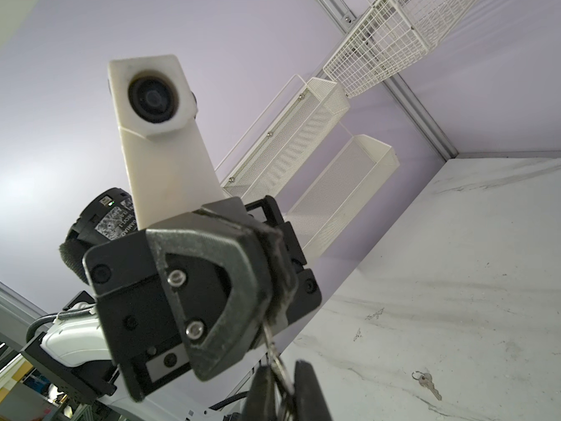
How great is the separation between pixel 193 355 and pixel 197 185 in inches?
3.05

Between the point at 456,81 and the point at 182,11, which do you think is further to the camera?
the point at 182,11

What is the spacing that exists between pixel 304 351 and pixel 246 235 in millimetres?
695

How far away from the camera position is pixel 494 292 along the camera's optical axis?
0.421m

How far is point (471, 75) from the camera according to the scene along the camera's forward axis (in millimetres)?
550

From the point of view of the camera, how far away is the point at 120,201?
0.211 m

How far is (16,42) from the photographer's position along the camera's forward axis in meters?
0.623

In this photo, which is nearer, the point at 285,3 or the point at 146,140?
the point at 146,140

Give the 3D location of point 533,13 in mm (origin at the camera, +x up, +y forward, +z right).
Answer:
(257, 395, 353)

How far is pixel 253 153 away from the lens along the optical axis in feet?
2.255

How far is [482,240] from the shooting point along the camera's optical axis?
0.500 meters

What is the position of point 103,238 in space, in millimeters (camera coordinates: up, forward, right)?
(-19, 195, -123)

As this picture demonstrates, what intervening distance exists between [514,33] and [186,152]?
0.545 metres

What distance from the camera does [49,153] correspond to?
2.166 ft

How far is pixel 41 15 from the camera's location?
621 millimetres

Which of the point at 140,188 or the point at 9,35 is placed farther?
the point at 9,35

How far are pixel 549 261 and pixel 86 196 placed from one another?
0.901 meters

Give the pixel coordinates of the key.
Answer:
(268, 340)
